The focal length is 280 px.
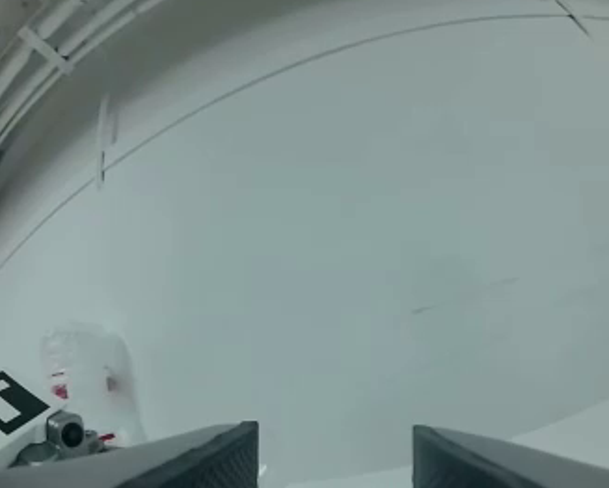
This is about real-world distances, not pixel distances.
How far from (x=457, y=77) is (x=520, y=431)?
1204mm

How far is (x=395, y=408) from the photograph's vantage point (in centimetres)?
67.3

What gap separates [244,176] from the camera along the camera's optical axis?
3.382ft

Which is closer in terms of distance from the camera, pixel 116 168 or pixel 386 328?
pixel 386 328

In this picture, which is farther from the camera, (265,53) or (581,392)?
(265,53)

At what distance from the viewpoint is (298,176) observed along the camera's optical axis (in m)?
0.96

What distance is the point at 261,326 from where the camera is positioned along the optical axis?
860 mm

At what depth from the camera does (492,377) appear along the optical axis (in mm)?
613

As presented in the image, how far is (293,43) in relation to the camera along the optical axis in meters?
1.19

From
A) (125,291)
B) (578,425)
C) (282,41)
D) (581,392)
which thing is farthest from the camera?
(282,41)

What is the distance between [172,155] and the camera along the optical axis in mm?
1191

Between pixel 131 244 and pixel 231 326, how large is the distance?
624 millimetres

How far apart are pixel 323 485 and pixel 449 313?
1.787ft

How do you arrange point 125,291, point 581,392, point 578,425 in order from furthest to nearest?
point 125,291 → point 581,392 → point 578,425

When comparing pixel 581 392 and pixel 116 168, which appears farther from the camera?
pixel 116 168

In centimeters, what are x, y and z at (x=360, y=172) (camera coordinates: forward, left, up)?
(89.7, -17.7, 23.5)

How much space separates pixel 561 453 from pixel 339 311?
24.82 inches

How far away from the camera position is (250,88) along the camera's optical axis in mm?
1158

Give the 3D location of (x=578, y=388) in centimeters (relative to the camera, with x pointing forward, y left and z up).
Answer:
(51.6, -78.3, -39.1)

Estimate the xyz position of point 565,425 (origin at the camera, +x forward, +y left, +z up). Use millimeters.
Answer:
(324, -485, -326)

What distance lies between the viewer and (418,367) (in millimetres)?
686

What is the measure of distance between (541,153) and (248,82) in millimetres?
1164

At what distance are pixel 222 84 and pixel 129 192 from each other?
64.4 centimetres
